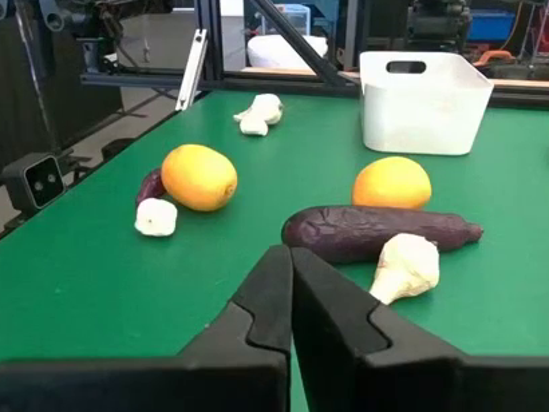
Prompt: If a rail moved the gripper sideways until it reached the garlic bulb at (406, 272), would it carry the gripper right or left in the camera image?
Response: right

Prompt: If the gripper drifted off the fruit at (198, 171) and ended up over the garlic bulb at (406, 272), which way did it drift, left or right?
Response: right

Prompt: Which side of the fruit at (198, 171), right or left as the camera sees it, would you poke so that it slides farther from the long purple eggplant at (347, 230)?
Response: right

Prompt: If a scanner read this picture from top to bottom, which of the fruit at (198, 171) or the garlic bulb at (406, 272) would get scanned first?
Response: the fruit

